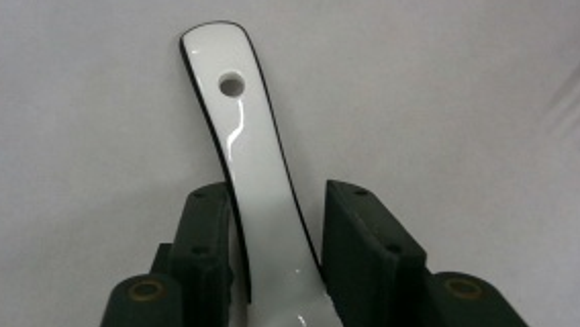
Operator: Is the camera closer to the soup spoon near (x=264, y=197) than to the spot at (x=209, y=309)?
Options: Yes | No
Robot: No
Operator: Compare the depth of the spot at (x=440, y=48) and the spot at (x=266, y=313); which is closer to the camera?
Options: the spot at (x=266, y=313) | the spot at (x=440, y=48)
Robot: the spot at (x=266, y=313)
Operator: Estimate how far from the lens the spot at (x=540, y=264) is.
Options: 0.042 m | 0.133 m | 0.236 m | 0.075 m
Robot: 0.133 m
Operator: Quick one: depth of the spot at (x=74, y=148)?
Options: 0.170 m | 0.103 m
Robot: 0.103 m
